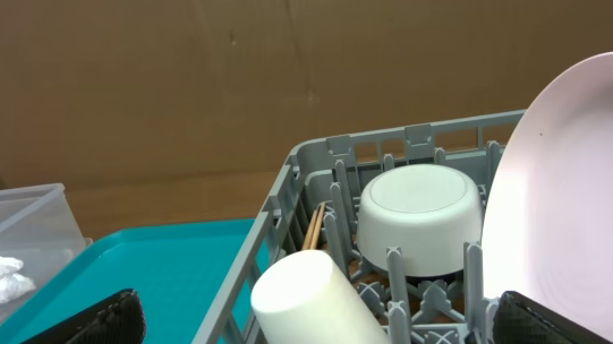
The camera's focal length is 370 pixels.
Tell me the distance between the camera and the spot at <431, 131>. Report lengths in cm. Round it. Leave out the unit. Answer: 42
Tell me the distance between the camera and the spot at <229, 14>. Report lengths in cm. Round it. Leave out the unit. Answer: 57
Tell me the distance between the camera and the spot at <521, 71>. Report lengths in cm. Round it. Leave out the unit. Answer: 53
